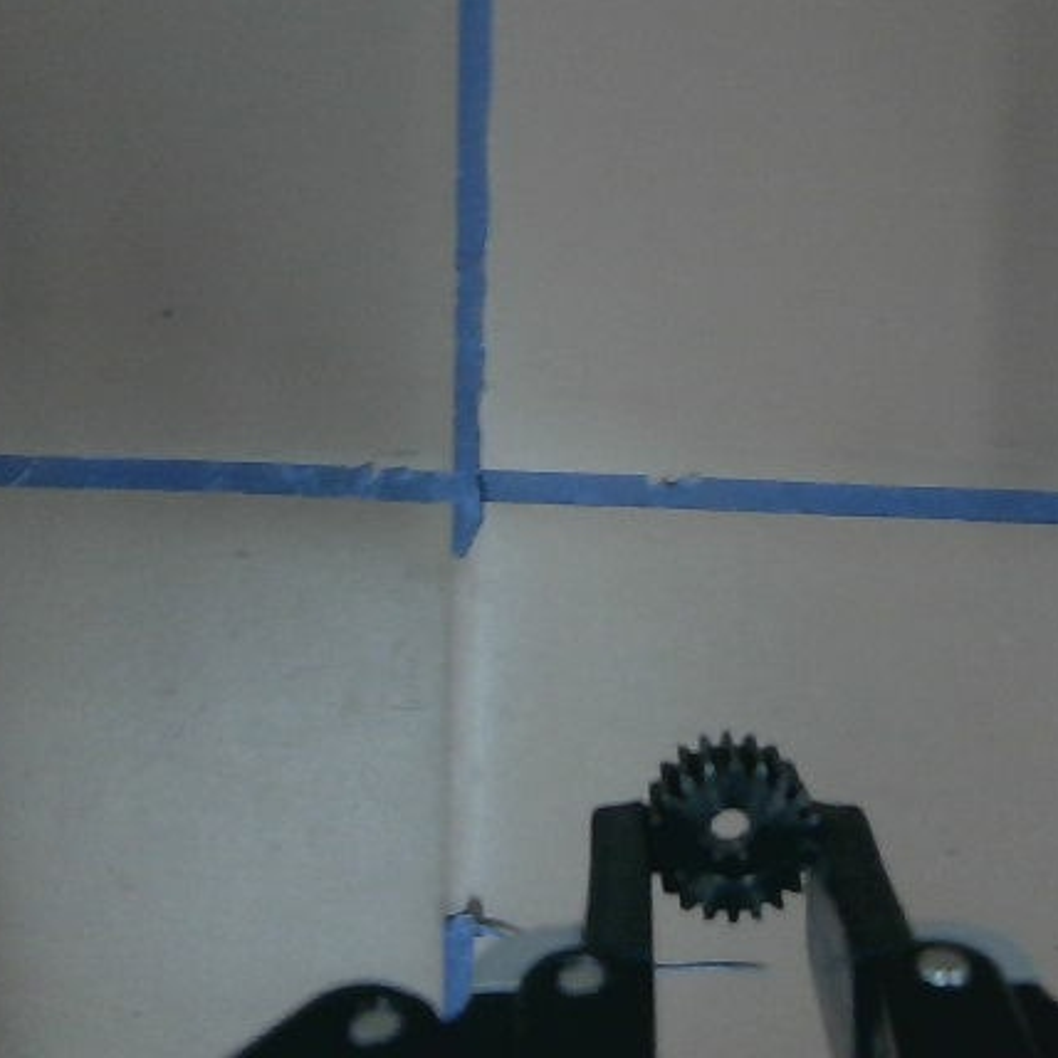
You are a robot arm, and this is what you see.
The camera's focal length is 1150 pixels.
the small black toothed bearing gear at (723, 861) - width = 0.8 inches.
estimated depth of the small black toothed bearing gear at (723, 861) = 5.8 inches.
